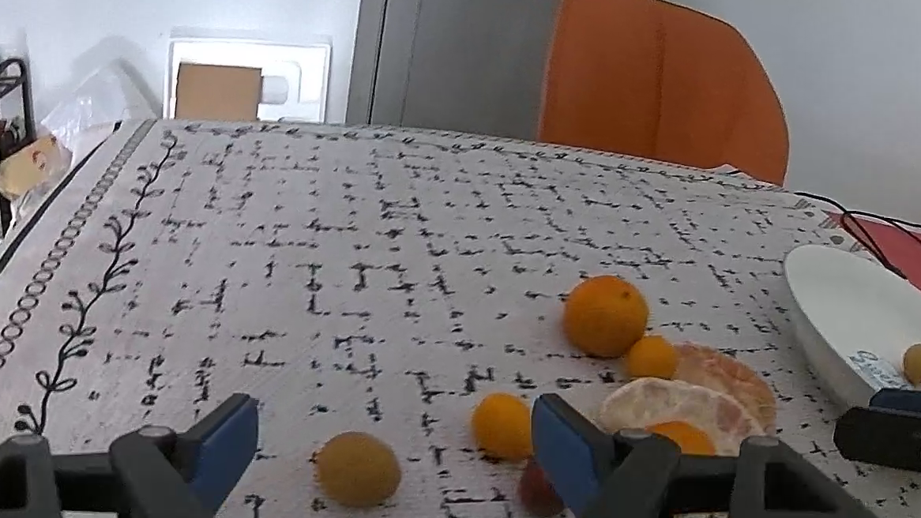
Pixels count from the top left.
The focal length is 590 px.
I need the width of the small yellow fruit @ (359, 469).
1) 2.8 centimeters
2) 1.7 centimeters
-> 1
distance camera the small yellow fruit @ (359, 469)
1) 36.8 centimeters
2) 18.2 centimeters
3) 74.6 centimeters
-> 2
